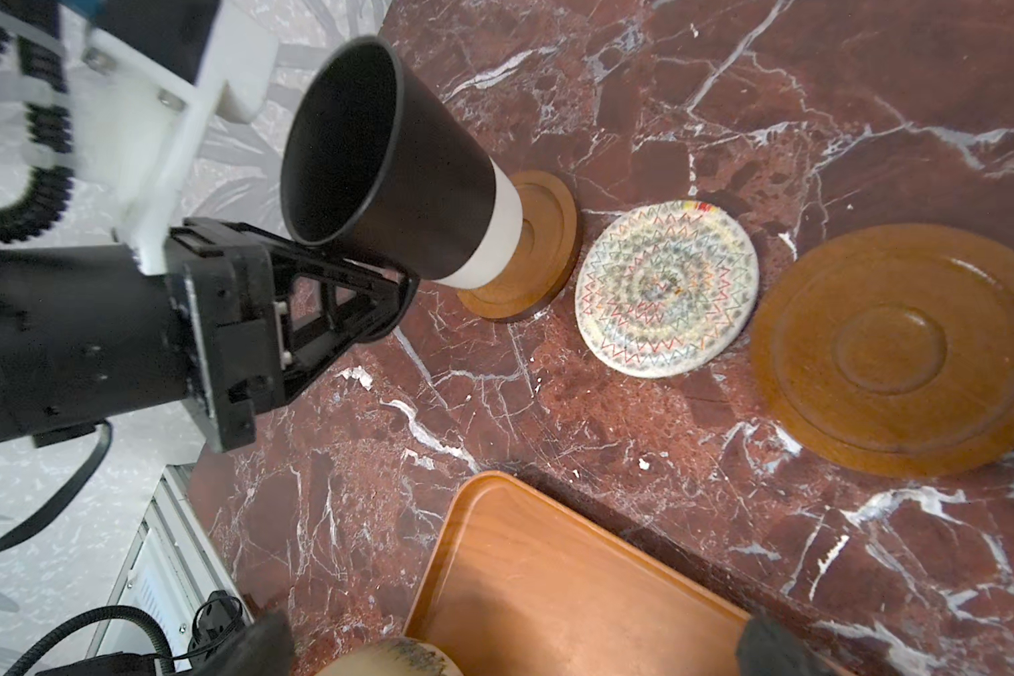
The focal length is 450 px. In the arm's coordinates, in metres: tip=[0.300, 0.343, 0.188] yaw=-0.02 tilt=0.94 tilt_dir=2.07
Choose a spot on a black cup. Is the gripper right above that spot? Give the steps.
Black cup: at (389, 181)
Going straight down, the gripper lands at: (687, 574)
Error right in the picture ≈ -0.066 m
Error up in the picture ≈ 0.147 m
Picture right, in the arm's axes = (cos(yaw), sin(yaw)) = (cos(-0.02), sin(-0.02)) = (1.000, -0.020)
Picture up, in the arm's axes = (-sin(yaw), cos(yaw)) = (0.020, 1.000)
Move = error right × picture right + error up × picture up = -0.066 × (1.000, -0.020) + 0.147 × (0.020, 1.000) = (-0.063, 0.148) m
Goal = tip + move = (0.300, 0.343) + (-0.063, 0.148) = (0.237, 0.491) m
Distance to move = √((-0.063)² + 0.148²) = 0.161 m
Lined up (within 0.02 m)? 0.161 ≥ 0.02, so no
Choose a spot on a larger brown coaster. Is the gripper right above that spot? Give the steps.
Larger brown coaster: at (911, 348)
Going straight down, the gripper lands at: (687, 574)
Error right in the picture ≈ 0.105 m
Error up in the picture ≈ 0.091 m
Picture right, in the arm's axes = (cos(yaw), sin(yaw)) = (cos(-0.02), sin(-0.02)) = (1.000, -0.020)
Picture up, in the arm's axes = (-sin(yaw), cos(yaw)) = (0.020, 1.000)
Move = error right × picture right + error up × picture up = 0.105 × (1.000, -0.020) + 0.091 × (0.020, 1.000) = (0.107, 0.089) m
Goal = tip + move = (0.300, 0.343) + (0.107, 0.089) = (0.407, 0.432) m
Distance to move = √(0.107² + 0.089²) = 0.139 m
Lined up (within 0.02 m)? 0.139 ≥ 0.02, so no
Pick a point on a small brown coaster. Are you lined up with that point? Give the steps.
Small brown coaster: at (543, 264)
Going straight down, the gripper lands at: (687, 574)
Error right in the picture ≈ -0.075 m
Error up in the picture ≈ 0.186 m
Picture right, in the arm's axes = (cos(yaw), sin(yaw)) = (cos(-0.02), sin(-0.02)) = (1.000, -0.020)
Picture up, in the arm's axes = (-sin(yaw), cos(yaw)) = (0.020, 1.000)
Move = error right × picture right + error up × picture up = -0.075 × (1.000, -0.020) + 0.186 × (0.020, 1.000) = (-0.071, 0.188) m
Goal = tip + move = (0.300, 0.343) + (-0.071, 0.188) = (0.229, 0.531) m
Distance to move = √((-0.071)² + 0.188²) = 0.201 m
Lined up (within 0.02 m)? 0.201 ≥ 0.02, so no
